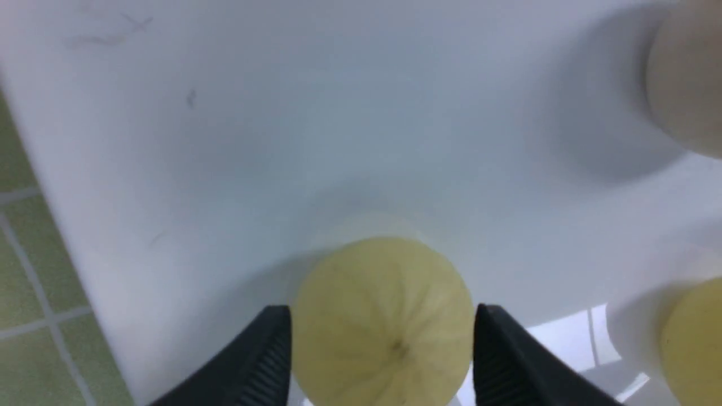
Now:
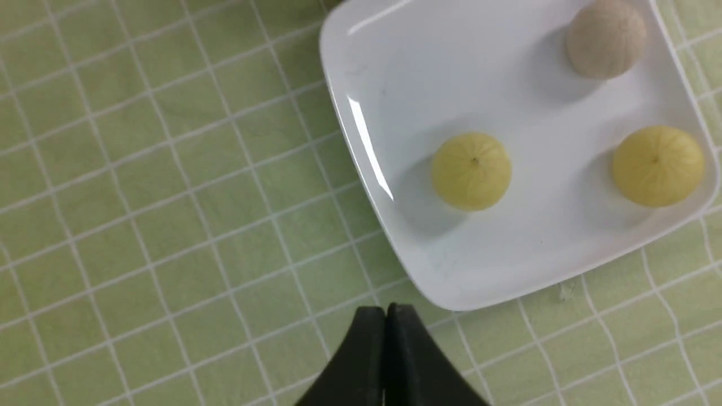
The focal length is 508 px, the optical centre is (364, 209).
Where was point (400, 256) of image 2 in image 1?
out of view
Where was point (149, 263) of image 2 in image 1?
out of view
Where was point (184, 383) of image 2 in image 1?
out of view
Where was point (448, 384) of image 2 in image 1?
on the gripper
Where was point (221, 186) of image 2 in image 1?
out of view
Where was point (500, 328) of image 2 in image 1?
out of view
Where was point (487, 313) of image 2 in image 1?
out of view
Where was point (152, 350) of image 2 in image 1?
out of view
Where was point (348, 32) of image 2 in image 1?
out of view
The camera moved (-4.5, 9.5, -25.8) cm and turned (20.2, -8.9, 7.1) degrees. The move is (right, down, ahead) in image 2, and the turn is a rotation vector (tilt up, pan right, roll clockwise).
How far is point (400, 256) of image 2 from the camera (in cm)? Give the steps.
Match in image 1: out of view, so can't triangulate
Depth by eye ≈ 39.1 cm
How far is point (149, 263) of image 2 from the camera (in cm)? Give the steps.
Match in image 1: out of view, so can't triangulate
Depth by eye ≈ 40.4 cm
